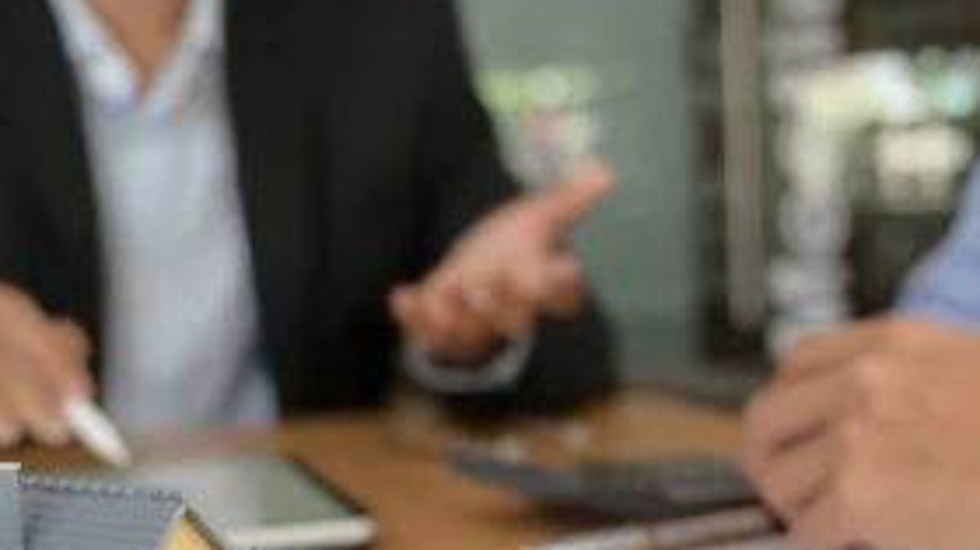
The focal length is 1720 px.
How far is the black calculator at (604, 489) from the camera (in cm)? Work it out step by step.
Edges: (459, 472), (749, 482)
Real size ≈ 14.5 cm
Size in the image = sqrt((749 - 459)^2 + (482 - 472)^2) = 290 px
Depth = focal length * real size / size in the image = 1720 * 14.5 / 290 = 86.0 cm
